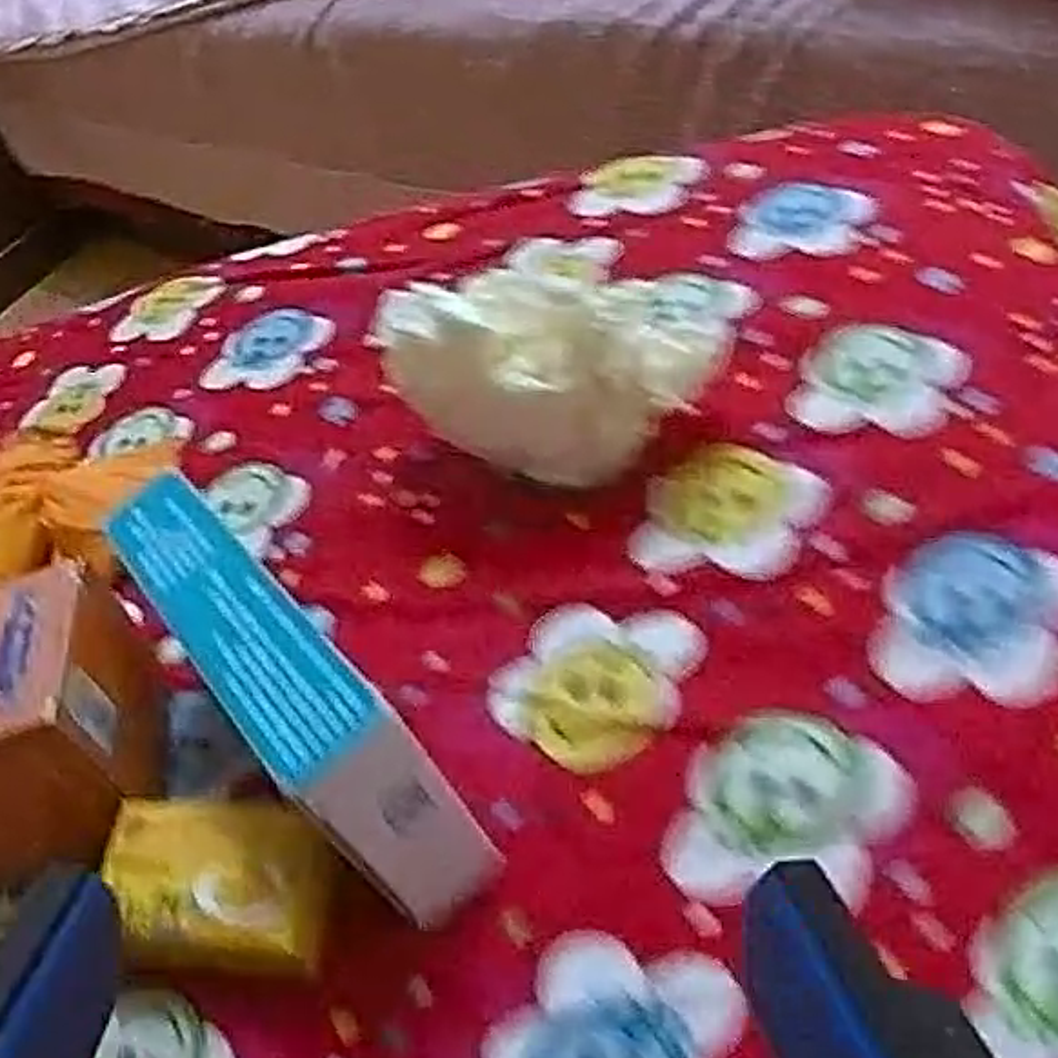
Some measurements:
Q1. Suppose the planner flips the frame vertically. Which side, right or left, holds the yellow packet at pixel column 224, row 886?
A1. Left

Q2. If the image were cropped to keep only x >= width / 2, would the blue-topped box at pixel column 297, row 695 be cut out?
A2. Yes

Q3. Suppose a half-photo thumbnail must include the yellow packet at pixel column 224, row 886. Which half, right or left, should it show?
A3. Left

